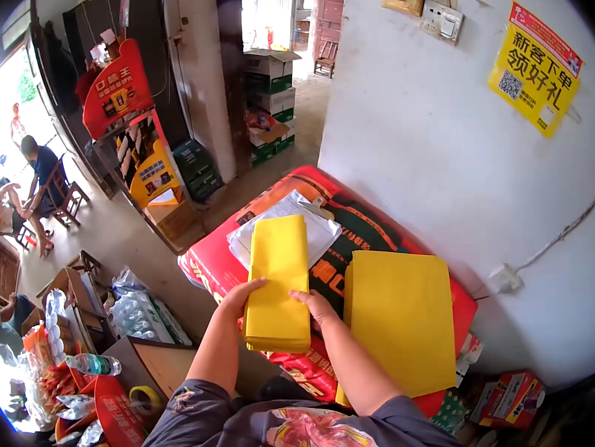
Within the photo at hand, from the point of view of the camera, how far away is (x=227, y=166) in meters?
1.666

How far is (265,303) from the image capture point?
0.497 m

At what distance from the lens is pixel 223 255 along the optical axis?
67.9 cm

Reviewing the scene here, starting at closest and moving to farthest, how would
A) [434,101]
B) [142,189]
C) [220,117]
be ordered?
[434,101]
[142,189]
[220,117]

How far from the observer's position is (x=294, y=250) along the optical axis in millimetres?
579

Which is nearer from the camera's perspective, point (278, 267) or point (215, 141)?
point (278, 267)

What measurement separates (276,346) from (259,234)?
0.964 feet

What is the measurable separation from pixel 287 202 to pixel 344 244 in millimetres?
242

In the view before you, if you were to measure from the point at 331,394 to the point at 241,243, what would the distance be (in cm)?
52.9

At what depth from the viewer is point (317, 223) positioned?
2.457 ft

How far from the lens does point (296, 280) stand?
54.5 centimetres

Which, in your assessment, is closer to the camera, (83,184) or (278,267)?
(278,267)

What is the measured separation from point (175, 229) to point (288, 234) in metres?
1.283

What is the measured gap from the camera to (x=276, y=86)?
158.2 centimetres

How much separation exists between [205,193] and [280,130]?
767 mm

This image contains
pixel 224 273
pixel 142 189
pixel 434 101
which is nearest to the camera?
pixel 434 101

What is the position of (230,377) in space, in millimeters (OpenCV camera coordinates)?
(-134, 311, 374)

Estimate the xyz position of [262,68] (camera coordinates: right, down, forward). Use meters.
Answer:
(-0.251, -1.106, 1.355)

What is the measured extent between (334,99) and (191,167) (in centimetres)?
140.2

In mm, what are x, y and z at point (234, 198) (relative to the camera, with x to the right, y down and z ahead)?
(-485, -186, 1703)

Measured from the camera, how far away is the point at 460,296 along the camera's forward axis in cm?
66.9

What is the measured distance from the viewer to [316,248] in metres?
0.702
